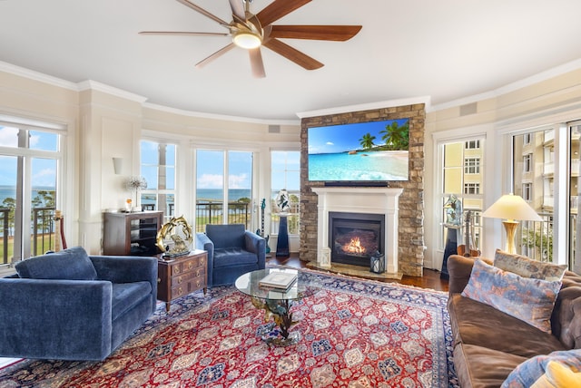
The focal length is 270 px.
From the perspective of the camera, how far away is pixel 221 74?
330cm

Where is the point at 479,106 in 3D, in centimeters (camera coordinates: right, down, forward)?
(277, -128, 393)

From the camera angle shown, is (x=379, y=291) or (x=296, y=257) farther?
(x=296, y=257)

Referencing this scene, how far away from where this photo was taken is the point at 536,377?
102 cm

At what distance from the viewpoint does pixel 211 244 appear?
11.5 feet

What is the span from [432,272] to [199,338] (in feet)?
12.2

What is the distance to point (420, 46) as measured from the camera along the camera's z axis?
8.43 feet

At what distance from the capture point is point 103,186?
3.75m

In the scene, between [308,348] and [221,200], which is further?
[221,200]

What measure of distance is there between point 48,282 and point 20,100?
2635 millimetres

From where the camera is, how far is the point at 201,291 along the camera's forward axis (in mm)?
3457

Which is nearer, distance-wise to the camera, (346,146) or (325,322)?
(325,322)

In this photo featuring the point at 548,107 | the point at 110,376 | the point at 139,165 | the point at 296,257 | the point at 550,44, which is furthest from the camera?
the point at 296,257

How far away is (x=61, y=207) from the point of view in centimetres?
362

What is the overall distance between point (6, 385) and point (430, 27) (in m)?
4.12

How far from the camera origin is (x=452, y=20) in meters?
2.17

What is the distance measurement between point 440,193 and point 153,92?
15.6 ft

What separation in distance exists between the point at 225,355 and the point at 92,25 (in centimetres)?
299

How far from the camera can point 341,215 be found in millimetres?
4668

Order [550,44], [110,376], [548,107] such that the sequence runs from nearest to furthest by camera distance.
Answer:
[110,376], [550,44], [548,107]

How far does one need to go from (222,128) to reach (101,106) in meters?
1.97

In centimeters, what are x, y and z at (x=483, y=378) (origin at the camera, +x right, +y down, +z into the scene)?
(94, 90, 130)

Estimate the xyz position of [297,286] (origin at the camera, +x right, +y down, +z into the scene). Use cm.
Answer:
(6, 84, 244)
